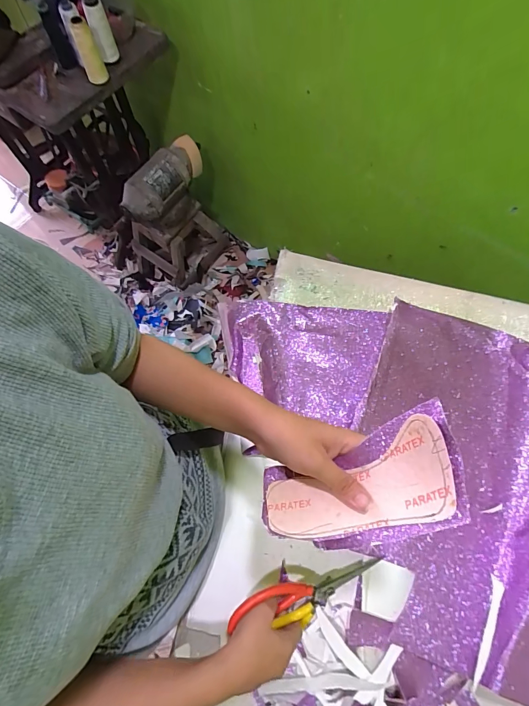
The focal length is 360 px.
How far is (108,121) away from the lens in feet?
3.838

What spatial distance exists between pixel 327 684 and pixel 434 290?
23.28 inches

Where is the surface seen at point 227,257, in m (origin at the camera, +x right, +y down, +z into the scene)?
(-0.160, -0.416, 1.547)

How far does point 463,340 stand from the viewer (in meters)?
0.559

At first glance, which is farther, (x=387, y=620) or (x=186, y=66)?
(x=186, y=66)

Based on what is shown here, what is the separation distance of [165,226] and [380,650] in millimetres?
1173

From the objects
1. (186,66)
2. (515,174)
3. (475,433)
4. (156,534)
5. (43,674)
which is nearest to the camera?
(43,674)

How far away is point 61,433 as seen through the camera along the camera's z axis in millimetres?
224

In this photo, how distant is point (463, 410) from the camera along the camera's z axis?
0.541 metres

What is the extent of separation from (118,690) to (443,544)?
418mm

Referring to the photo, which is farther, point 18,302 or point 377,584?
point 377,584

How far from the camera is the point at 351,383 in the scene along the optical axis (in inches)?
22.68

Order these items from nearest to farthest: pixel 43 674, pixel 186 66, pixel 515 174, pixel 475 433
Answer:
pixel 43 674, pixel 475 433, pixel 515 174, pixel 186 66

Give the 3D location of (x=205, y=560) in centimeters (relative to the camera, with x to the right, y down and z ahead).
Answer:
(-7.6, 26.8, 46.1)

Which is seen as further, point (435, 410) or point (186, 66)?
point (186, 66)

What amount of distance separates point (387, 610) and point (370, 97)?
1.167m

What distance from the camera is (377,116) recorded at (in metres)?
1.047

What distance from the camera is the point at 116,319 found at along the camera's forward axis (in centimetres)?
33.0

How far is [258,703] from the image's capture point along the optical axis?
1.449 feet

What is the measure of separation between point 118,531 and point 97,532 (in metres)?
0.017

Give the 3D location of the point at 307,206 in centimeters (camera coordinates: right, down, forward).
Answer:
(17.7, -60.2, 145.7)

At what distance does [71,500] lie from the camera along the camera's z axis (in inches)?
8.94

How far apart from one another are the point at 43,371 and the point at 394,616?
0.504 meters
